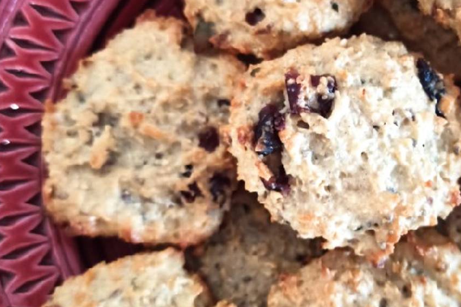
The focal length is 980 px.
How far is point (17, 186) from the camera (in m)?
0.288
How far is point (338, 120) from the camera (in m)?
0.252
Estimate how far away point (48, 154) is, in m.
0.280
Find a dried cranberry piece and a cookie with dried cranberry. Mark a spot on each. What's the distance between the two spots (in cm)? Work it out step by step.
Dried cranberry piece: at (430, 83), depth ≈ 26.7 cm
Cookie with dried cranberry: at (352, 142), depth ≈ 25.2 cm
Offset across the image ≈ 2.7 cm
Depth offset = 26.7 - 25.2 = 1.5 cm
Total distance = √(offset across the image² + depth offset²) = √(2.7² + 1.5²) = 3.1 cm
